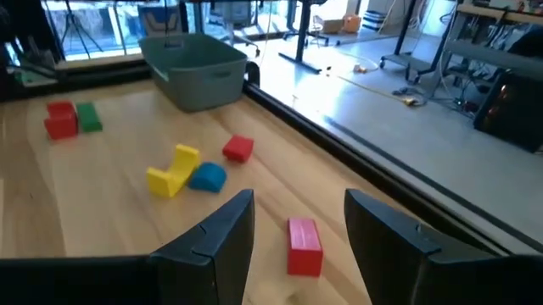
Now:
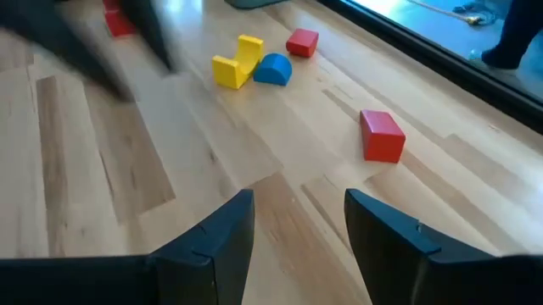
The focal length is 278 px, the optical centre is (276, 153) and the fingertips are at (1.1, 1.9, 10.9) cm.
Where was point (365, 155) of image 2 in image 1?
[288, 269]
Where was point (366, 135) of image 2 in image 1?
[289, 248]
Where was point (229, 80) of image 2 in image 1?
[162, 190]
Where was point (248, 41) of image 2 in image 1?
[184, 151]
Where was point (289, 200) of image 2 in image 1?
out of view
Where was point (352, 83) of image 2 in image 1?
[282, 188]
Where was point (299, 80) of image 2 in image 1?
[233, 186]
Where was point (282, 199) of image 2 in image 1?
out of view
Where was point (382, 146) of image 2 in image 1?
[302, 261]
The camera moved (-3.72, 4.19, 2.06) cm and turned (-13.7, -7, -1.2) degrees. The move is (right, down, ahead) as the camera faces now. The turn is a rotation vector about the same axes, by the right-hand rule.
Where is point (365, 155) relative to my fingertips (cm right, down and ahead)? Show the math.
In image 1: (288, 269)
Lens distortion: small
Corrected for the turn = (288, 269) rotated by (13.7, 7, 1.2) degrees = (319, 198)
Parallax in x = 319 − 365 = -46 px
Pixels from centre = 319 − 276 = 43 px
Depth = (focal length × move right − pixels from centre × move ahead) / parallax = (278 × (-3.72) − 43 × 2.06) / (-46) = (-1034.16 − 88.58) / (-46) = -1122.74 / (-46) = 24.4 cm
Right of the camera = (x − centre x) × depth / focal length = (365 − 276) × 24.4 / 278 = 7.8 cm
Down from the camera = (y − centre y) × depth / focal length = (155 − 153) × 24.4 / 278 = 0.2 cm
Offset = (right, down, depth) − fingertips = (7.8, 0.2, 24.4) − (1.1, 1.9, 10.9) = (6.7, -1.7, 13.5) cm
Would the fingertips close on that exact spot? no
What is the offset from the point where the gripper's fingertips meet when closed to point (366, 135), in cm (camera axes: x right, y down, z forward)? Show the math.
In image 1: (289, 248)
Lens distortion: small
Corrected for the turn = (289, 248) rotated by (13.7, 7, 1.2) degrees = (321, 179)
Parallax in x = 321 − 366 = -45 px
Pixels from centre = 321 − 276 = 45 px
Depth = (focal length × move right − pixels from centre × move ahead) / parallax = (278 × (-3.72) − 45 × 2.06) / (-45) = (-1034.16 − 92.7) / (-45) = -1126.86 / (-45) = 25.0 cm
Right of the camera = (x − centre x) × depth / focal length = (366 − 276) × 25.0 / 278 = 8.1 cm
Down from the camera = (y − centre y) × depth / focal length = (135 − 153) × 25.0 / 278 = -1.6 cm
Offset = (right, down, depth) − fingertips = (8.1, -1.6, 25.0) − (1.1, 1.9, 10.9) = (7.0, -3.5, 14.1) cm
Would the fingertips close on that exact spot? no
